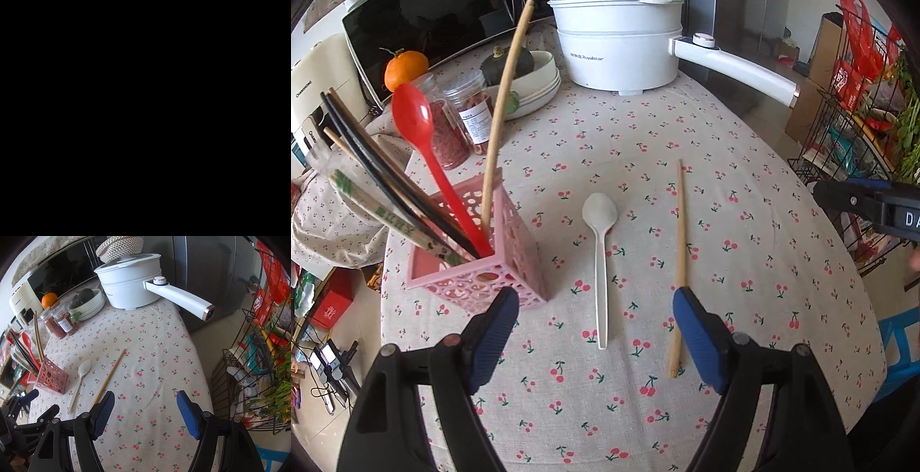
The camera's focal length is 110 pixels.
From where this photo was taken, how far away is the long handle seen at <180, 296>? 20.8 cm.
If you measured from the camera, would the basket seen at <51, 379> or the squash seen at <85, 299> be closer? The basket.
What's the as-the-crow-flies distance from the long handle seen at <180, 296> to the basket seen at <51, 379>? 36.8 cm.
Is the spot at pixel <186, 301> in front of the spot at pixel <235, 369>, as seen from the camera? Yes.
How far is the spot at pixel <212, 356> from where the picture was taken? 56.2 cm.
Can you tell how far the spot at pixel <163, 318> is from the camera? 32.0 cm.
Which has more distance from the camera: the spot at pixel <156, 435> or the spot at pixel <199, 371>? The spot at pixel <199, 371>.
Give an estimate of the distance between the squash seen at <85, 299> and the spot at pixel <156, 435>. 48.1 cm.
